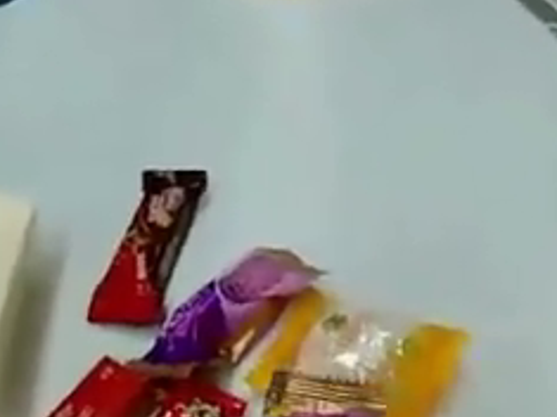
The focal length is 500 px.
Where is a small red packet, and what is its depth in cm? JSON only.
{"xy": [133, 287], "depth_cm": 21.5}
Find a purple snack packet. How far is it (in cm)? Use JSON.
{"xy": [221, 321], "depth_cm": 18.9}
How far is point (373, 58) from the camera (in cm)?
37.6
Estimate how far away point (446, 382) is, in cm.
17.4
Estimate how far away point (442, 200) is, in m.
0.250
